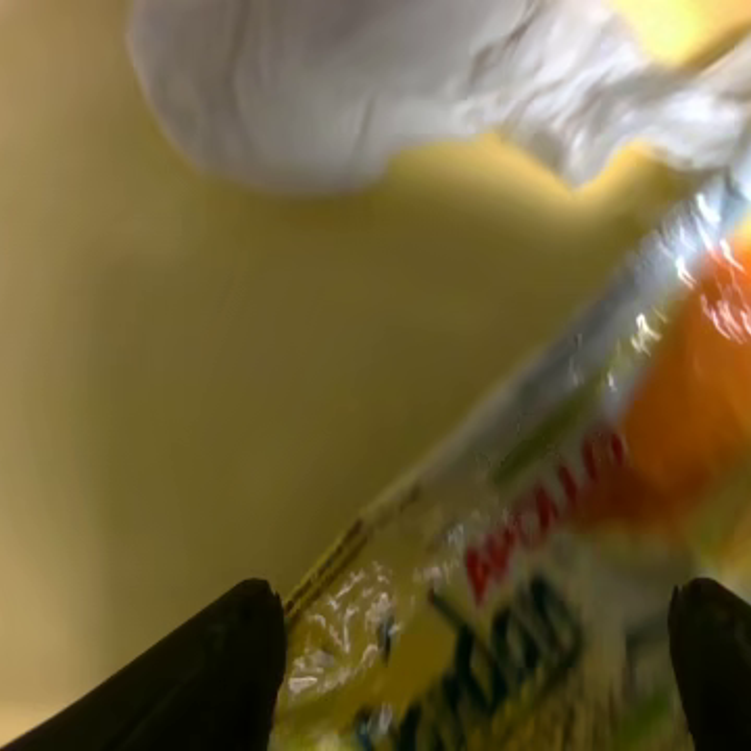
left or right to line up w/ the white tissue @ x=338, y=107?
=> I'm going with left.
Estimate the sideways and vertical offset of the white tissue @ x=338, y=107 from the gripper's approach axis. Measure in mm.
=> Move 19mm to the left and 64mm up.
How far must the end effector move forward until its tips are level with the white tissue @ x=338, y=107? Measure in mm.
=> 36mm or so.
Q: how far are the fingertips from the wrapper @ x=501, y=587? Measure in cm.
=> Around 0.7cm, I'd say.
